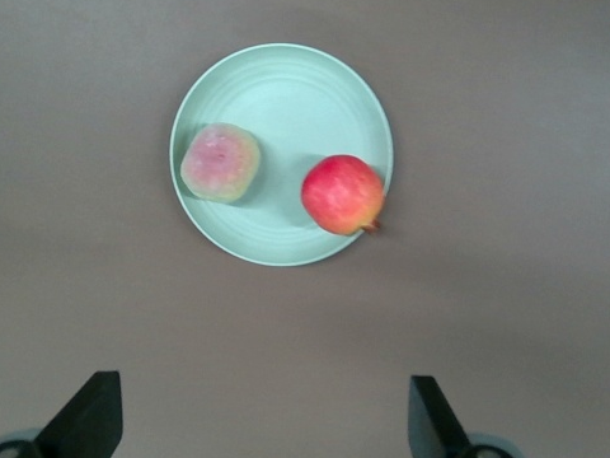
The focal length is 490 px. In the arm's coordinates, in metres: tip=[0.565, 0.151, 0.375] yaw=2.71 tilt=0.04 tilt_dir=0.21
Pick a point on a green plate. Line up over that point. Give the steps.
Green plate: at (280, 104)
Going straight down, the gripper lands at: (300, 213)
Error right in the image ≈ -0.020 m
Error up in the image ≈ 0.114 m
Image right, in the arm's axes = (cos(yaw), sin(yaw)) = (cos(2.71), sin(2.71)) = (-0.908, 0.418)
Image up, in the arm's axes = (-sin(yaw), cos(yaw)) = (-0.418, -0.908)
Move = error right · image right + error up · image up = -0.020 · (-0.908, 0.418) + 0.114 · (-0.418, -0.908) = (-0.029, -0.112) m
Goal = tip + move = (0.565, 0.151) + (-0.029, -0.112) = (0.536, 0.039) m
Length of the move = √((-0.029)² + (-0.112)²) = 0.116 m
Lined up before moving (within 0.02 m)? 0.116 ≥ 0.02, so no
